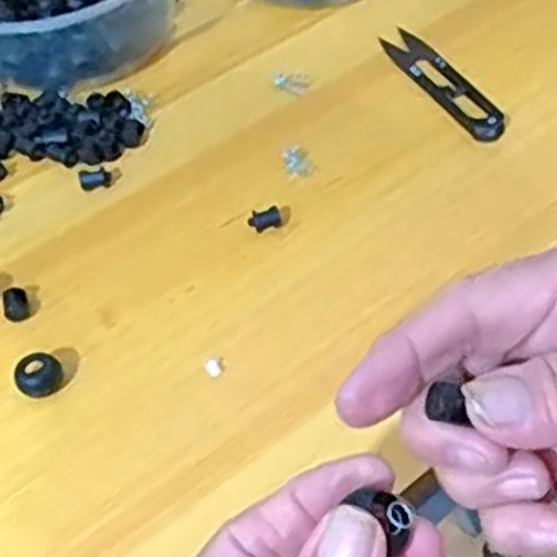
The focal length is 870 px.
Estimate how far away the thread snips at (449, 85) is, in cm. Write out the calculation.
Edge pixels: (379, 36), (494, 142)
Real size ≈ 7.9 cm
Size in pixels = √((494 − 379)² + (142 − 36)²) = 156 px
Distance from the camera = focal length × real size / size in pixels = 870 × 7.9 / 156 = 44.1 cm
